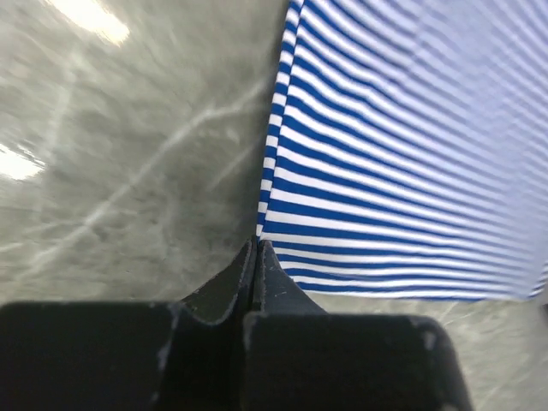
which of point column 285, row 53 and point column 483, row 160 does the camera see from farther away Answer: Point column 483, row 160
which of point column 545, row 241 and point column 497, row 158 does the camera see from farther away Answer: Point column 545, row 241
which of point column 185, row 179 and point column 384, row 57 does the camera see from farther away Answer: Point column 384, row 57
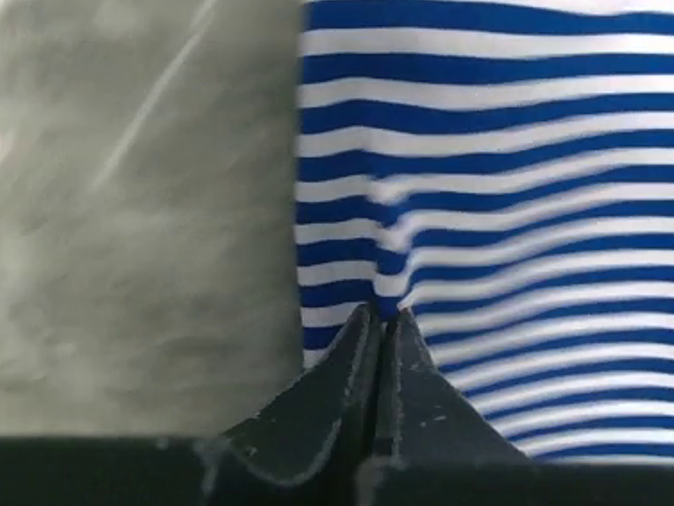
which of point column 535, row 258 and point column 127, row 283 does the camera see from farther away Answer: Point column 535, row 258
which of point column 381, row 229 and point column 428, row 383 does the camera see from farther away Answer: Point column 381, row 229
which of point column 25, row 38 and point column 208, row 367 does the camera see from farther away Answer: Point column 208, row 367
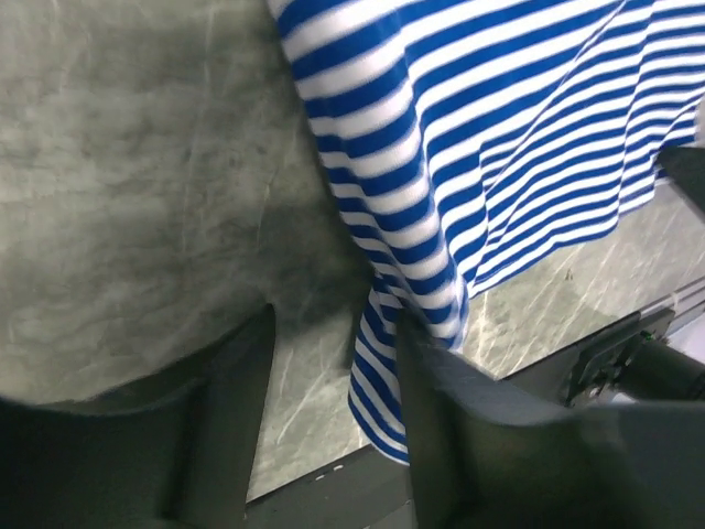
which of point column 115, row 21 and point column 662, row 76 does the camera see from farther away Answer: Point column 662, row 76
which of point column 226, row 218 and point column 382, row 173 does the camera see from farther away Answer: Point column 226, row 218
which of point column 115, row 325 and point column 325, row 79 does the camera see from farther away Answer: Point column 115, row 325
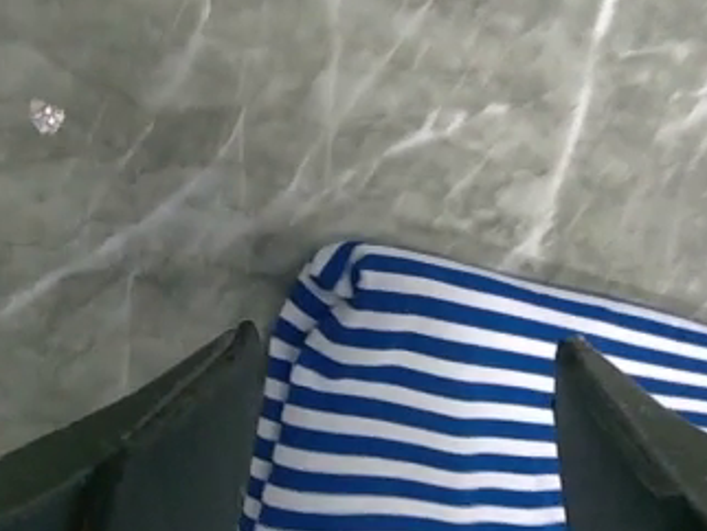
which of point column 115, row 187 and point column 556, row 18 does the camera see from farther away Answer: Point column 556, row 18
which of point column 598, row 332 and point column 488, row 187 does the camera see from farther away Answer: Point column 598, row 332
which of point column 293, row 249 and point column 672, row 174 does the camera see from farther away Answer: Point column 672, row 174
